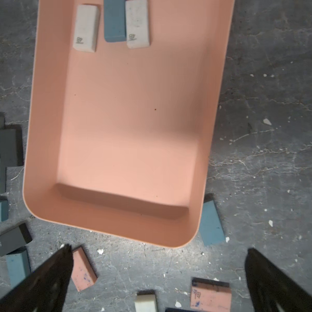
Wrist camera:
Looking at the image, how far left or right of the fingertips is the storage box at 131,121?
Left by 3.8 cm
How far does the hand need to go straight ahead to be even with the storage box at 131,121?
14.2 cm
